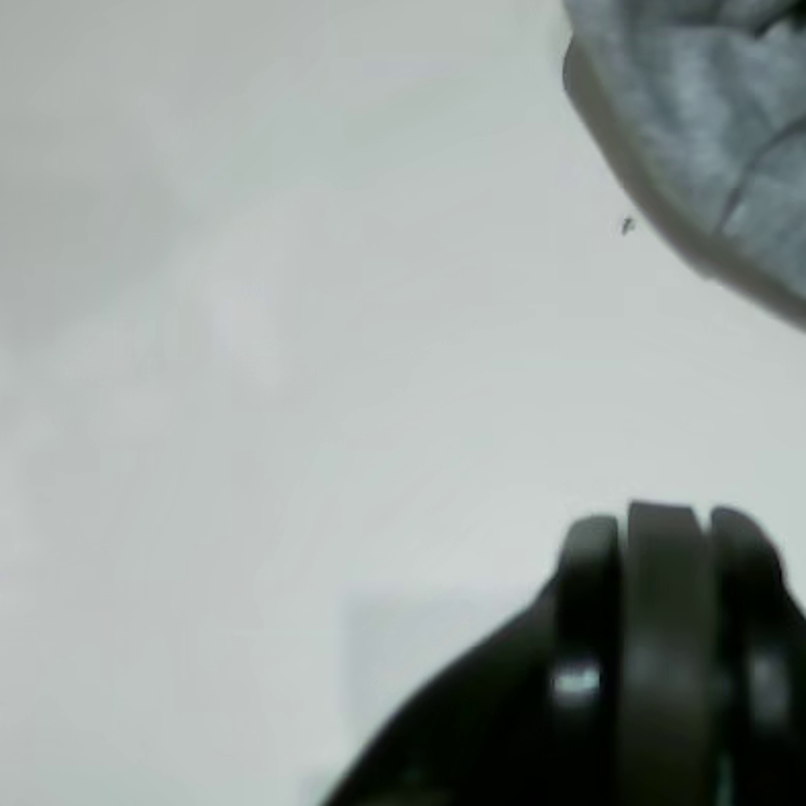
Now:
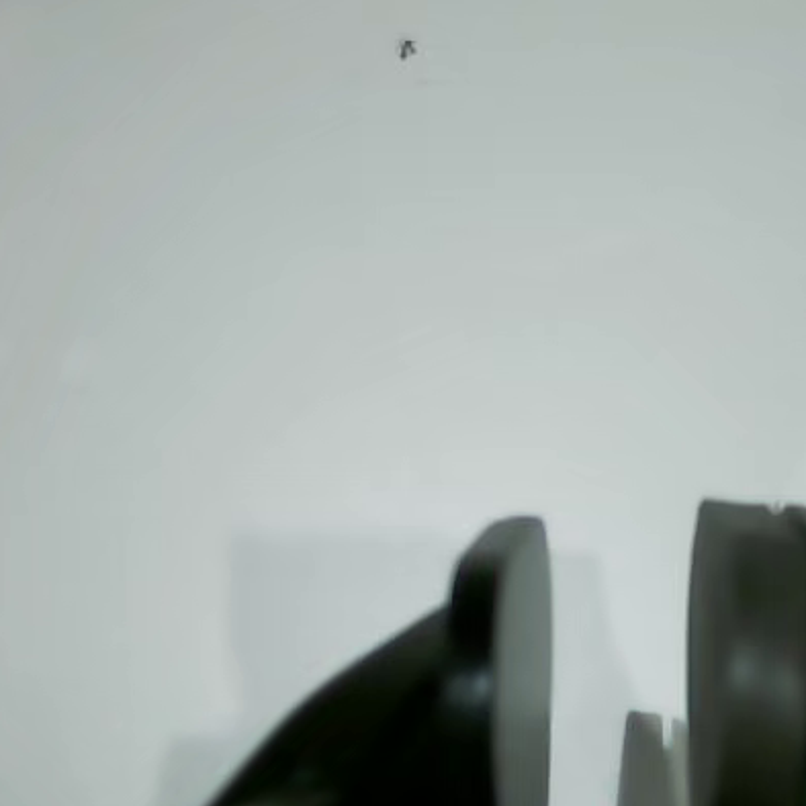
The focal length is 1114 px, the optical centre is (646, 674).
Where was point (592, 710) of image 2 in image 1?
hidden
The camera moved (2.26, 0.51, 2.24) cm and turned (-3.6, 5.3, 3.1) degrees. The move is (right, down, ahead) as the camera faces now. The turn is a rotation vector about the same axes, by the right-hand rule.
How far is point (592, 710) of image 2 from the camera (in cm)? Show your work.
Same point in image 1: hidden, so can't triangulate
Depth by eye: about 22.4 cm
